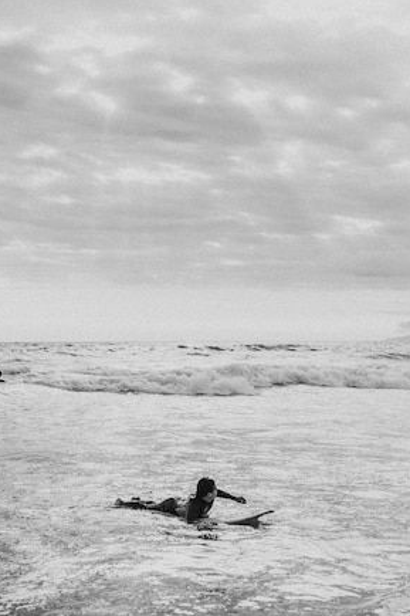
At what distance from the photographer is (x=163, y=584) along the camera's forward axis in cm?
775

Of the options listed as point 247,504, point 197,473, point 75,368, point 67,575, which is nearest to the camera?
point 67,575

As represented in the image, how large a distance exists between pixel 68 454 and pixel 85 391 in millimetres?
20394

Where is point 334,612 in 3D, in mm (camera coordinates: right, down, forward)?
(1142, 2698, 6840)

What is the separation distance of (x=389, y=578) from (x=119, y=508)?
185 inches

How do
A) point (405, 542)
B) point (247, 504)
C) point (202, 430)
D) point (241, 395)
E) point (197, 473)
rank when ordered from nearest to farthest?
point (405, 542), point (247, 504), point (197, 473), point (202, 430), point (241, 395)

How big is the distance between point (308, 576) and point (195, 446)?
1040cm

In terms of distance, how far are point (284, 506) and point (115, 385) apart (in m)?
26.9

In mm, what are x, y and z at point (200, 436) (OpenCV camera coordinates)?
(-113, 3370, 20239)

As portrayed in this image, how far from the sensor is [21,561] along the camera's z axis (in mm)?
8490

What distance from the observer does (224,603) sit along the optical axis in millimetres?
7067

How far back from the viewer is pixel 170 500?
11.3 m

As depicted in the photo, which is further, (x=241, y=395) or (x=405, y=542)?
(x=241, y=395)

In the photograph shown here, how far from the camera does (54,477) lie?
45.7 feet

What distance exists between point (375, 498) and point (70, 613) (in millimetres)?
6641

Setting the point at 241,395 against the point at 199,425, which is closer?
the point at 199,425

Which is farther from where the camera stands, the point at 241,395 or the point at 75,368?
the point at 75,368

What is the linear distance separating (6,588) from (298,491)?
635 cm

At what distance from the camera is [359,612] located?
6.85 meters

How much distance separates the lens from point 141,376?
40.3m

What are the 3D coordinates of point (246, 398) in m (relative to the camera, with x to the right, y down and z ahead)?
(1.83, 4.05, 34.65)

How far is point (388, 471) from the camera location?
1451 cm

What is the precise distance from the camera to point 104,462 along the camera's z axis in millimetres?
15882
